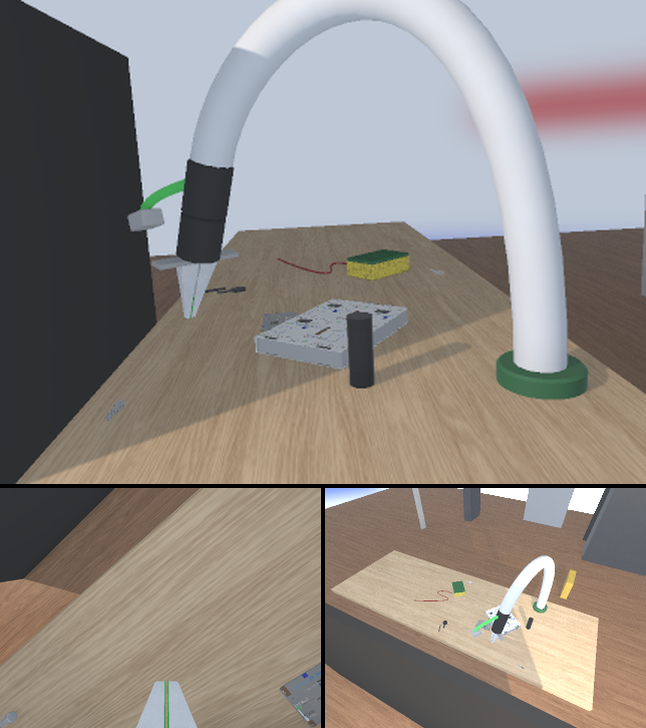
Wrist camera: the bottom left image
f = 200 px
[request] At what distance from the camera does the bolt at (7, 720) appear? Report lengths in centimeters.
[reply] 20cm
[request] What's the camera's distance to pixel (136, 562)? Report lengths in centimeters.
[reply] 16cm
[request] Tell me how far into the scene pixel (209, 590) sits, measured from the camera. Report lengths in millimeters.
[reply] 157mm
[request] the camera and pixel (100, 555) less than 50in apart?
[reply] Yes
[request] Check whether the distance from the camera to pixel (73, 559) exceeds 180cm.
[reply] No
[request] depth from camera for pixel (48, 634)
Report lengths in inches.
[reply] 7in
